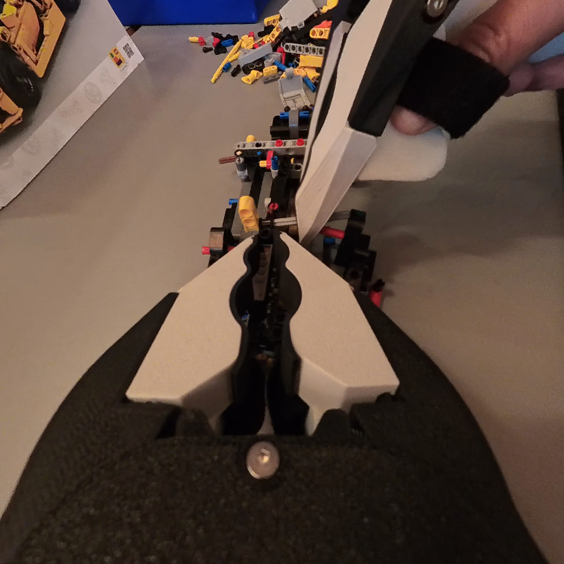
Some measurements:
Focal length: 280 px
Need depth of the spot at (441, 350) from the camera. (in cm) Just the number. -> 16.1
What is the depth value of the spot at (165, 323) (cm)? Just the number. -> 8.2
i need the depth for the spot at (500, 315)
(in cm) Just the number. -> 16.7
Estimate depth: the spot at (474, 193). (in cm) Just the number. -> 20.4
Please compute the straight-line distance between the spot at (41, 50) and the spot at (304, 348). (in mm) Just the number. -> 366
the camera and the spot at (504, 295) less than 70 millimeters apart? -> no
